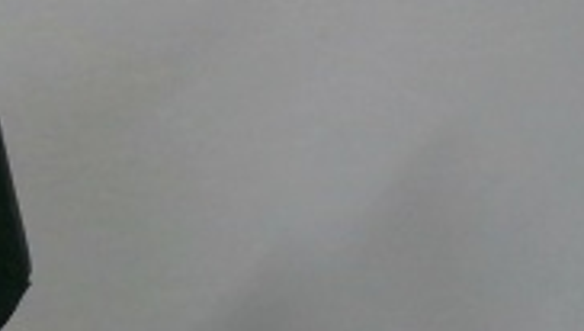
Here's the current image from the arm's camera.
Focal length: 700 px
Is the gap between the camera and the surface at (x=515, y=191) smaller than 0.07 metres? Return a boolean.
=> False
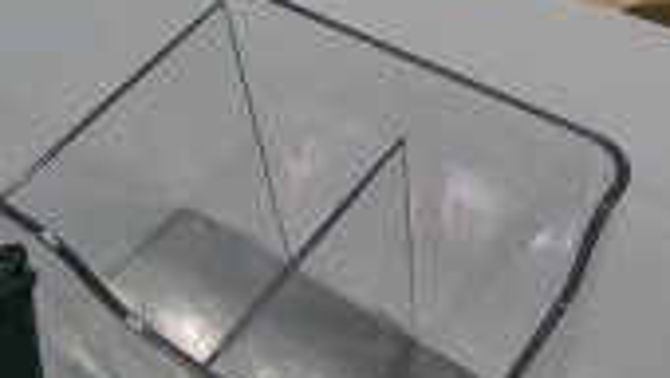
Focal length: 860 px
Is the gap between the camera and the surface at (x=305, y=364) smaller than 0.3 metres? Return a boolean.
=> True
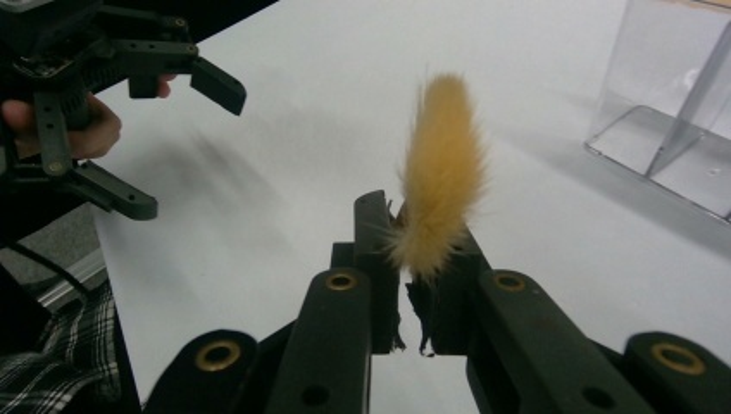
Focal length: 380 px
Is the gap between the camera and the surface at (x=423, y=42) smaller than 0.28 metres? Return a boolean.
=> False
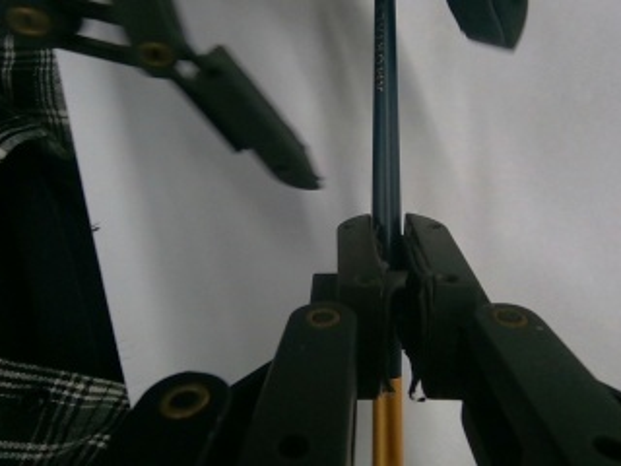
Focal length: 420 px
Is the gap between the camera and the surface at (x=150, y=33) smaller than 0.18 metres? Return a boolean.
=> True
